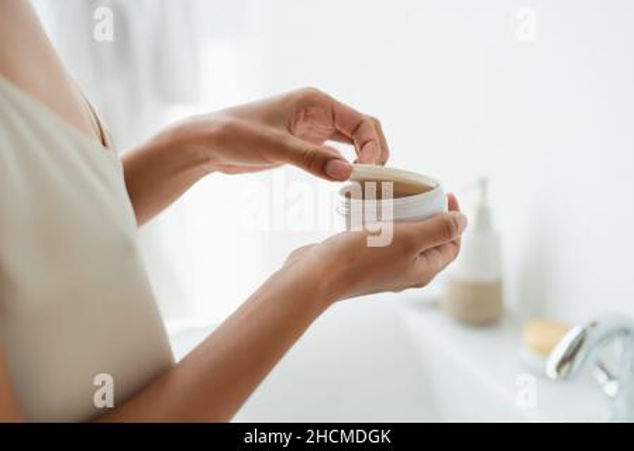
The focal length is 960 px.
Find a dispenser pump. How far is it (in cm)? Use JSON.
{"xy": [476, 268], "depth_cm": 115.5}
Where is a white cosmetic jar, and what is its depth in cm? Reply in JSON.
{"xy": [403, 199], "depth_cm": 74.0}
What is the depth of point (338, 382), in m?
1.143
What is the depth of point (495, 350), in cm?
112.1
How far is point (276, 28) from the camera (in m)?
1.304
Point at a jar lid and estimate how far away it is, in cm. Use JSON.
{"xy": [390, 176], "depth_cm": 74.5}
